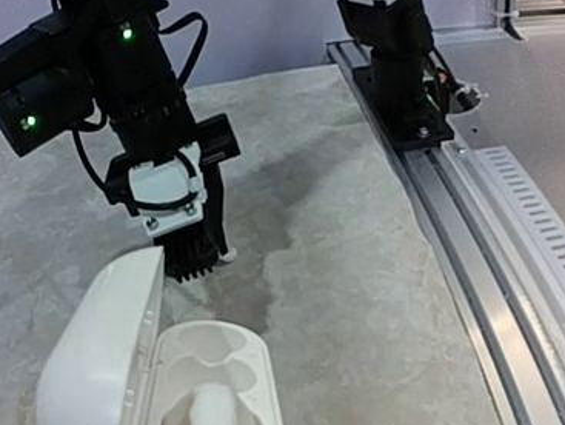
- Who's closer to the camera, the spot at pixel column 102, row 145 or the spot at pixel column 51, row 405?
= spot at pixel column 51, row 405
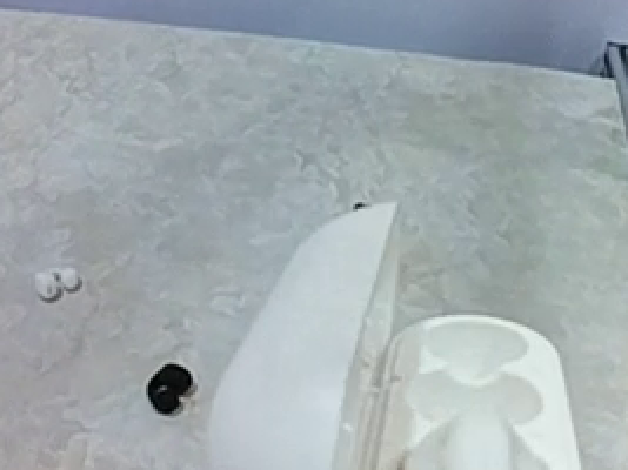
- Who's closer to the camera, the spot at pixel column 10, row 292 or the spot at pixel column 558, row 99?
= spot at pixel column 10, row 292
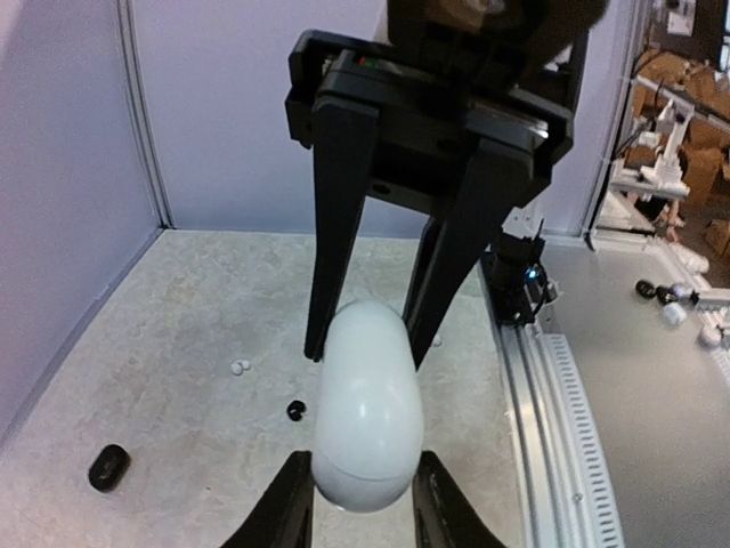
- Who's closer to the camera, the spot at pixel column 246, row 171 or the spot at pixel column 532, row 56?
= spot at pixel column 532, row 56
